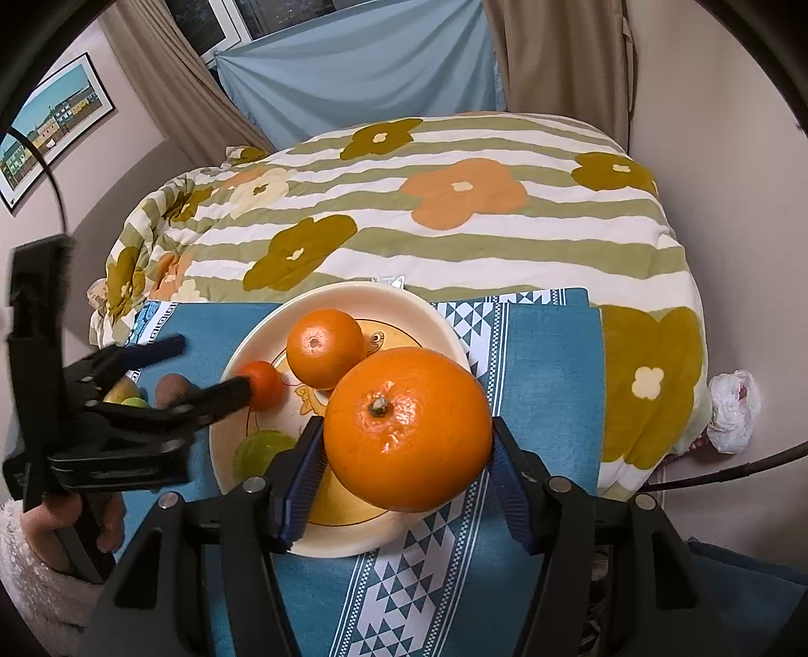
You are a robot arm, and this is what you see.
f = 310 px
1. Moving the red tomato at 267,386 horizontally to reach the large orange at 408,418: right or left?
right
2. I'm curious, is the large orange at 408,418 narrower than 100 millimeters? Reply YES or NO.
YES
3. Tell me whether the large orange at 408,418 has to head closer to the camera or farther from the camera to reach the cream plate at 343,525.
farther
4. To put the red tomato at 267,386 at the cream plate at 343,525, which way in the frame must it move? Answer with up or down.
down
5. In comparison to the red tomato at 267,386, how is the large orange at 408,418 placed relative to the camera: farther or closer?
closer
